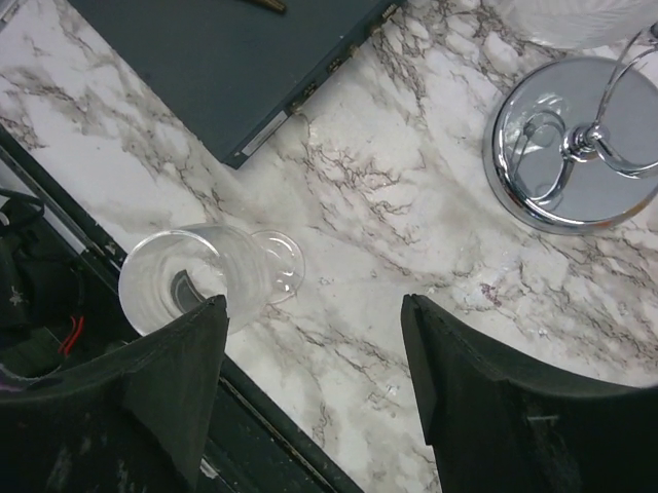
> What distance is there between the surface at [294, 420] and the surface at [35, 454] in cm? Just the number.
34.1
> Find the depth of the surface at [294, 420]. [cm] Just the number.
37.1
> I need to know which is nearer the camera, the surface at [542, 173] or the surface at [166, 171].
surface at [542, 173]
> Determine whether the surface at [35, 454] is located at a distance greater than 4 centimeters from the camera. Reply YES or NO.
YES
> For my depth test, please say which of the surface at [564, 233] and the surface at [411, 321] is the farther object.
surface at [564, 233]
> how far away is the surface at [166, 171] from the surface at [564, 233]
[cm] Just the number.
36.4
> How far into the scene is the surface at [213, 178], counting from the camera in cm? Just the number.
37.8
